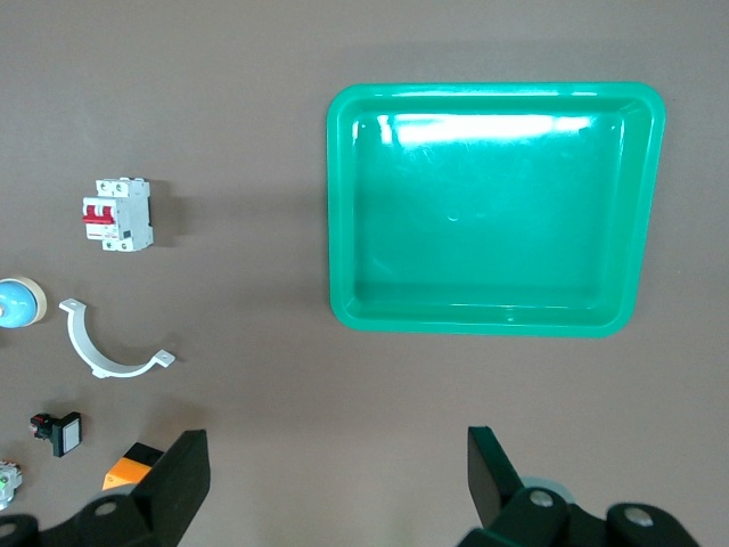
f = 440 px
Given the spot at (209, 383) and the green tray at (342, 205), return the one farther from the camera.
The spot at (209, 383)
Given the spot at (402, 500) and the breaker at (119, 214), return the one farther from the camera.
The spot at (402, 500)
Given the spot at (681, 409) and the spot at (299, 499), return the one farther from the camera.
The spot at (299, 499)
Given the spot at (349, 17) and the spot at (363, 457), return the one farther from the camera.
The spot at (363, 457)
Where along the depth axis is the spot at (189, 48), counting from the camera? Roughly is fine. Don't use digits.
Forty-seven centimetres
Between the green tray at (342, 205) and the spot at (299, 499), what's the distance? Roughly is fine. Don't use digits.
Forty-two centimetres
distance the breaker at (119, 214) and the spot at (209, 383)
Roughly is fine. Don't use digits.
Twenty-four centimetres
